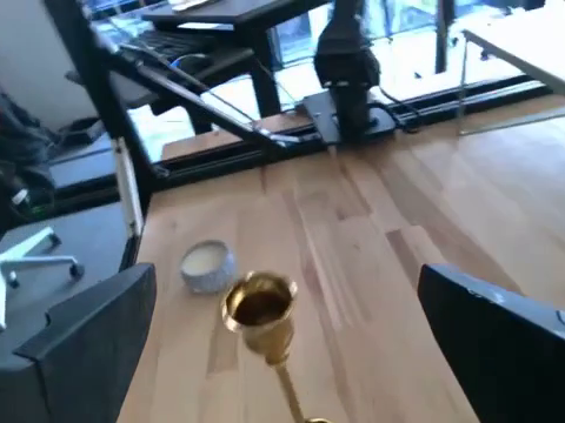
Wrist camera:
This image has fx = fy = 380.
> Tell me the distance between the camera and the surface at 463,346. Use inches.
3.6
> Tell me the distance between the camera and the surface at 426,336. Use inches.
13.6
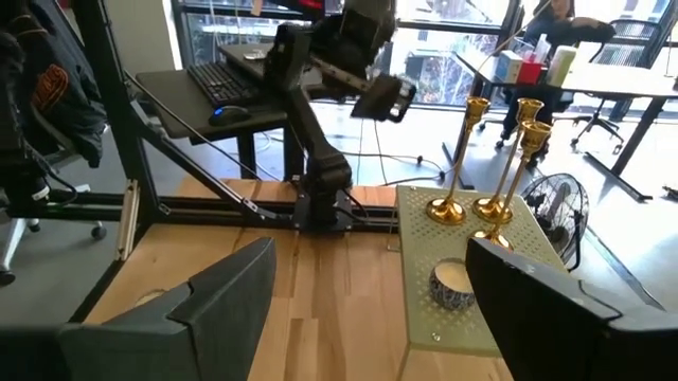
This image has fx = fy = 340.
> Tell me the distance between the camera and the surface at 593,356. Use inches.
2.4
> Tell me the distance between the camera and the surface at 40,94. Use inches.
55.2
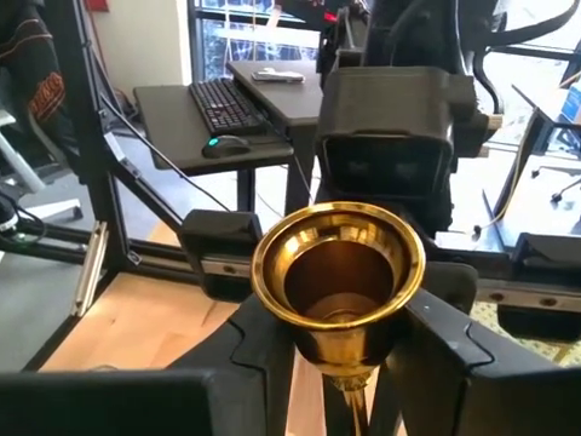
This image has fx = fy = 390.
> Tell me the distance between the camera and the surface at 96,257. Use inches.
25.8
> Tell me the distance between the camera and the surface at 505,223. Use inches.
101.4
